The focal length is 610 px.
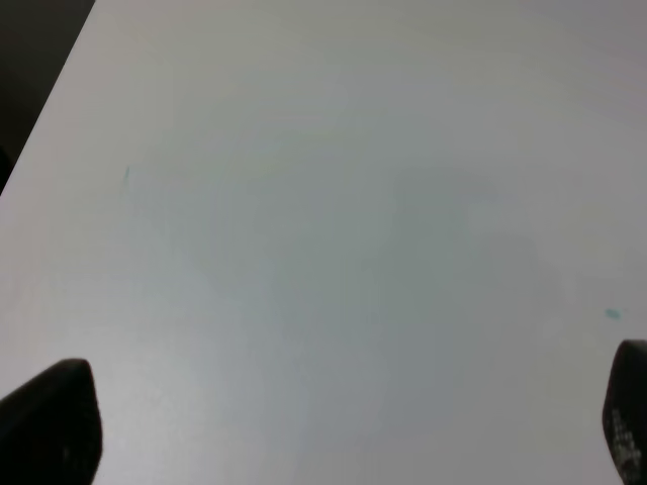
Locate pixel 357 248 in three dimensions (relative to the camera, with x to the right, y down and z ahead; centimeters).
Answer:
(1.9, 0.1, 39.6)

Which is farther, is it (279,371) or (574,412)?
(279,371)

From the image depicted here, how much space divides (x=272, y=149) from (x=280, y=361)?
0.539ft

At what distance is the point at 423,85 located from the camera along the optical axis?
488mm

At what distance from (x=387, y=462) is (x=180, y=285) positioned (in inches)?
6.27

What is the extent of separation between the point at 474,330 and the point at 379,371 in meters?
0.068

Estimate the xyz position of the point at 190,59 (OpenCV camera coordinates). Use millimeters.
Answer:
(-111, -151, 497)

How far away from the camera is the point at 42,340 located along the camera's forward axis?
1.155ft

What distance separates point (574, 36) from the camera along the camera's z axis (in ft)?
1.740

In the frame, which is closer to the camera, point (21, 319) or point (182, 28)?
point (21, 319)

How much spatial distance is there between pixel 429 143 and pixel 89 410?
0.381m

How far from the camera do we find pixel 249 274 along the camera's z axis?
1.250 feet

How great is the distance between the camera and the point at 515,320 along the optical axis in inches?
14.87

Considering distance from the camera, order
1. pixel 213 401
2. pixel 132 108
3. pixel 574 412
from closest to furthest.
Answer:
1. pixel 574 412
2. pixel 213 401
3. pixel 132 108

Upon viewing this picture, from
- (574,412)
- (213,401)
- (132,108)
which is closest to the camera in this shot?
(574,412)

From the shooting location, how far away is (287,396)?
33.8 centimetres

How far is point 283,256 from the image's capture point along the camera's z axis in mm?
390

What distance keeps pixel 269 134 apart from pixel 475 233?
164 mm

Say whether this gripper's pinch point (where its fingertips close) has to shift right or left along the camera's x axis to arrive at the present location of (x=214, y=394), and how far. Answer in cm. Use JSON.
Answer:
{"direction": "left", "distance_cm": 6.6}

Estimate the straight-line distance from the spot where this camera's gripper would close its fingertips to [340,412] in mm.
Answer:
219

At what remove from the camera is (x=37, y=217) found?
40.1 cm

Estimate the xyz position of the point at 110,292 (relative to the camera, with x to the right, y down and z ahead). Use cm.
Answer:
(-13.1, 2.8, 37.0)

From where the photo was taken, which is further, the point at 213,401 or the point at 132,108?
the point at 132,108

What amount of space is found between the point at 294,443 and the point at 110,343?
0.120 meters

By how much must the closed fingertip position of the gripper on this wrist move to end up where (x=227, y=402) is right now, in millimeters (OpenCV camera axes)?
(-58, 55, 211)

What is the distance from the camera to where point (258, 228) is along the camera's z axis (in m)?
0.401

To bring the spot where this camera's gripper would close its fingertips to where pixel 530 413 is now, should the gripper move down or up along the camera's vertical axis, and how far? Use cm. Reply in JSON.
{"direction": "down", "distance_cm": 6.3}
